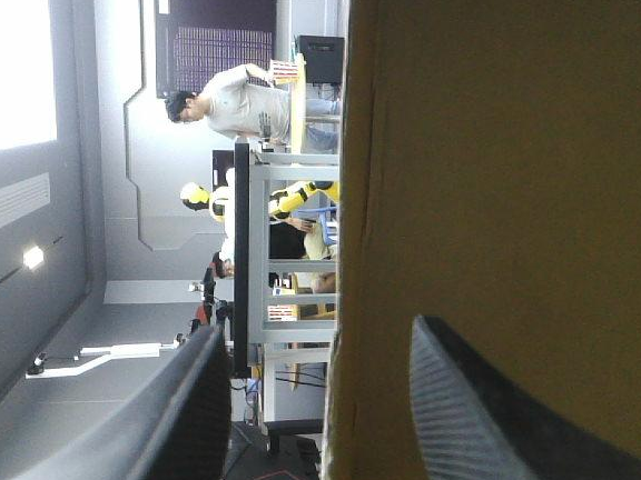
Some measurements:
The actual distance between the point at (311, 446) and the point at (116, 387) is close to 2.96 m.
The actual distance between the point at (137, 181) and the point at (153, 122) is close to 0.60 m.
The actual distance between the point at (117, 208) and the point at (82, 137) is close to 0.74 m.
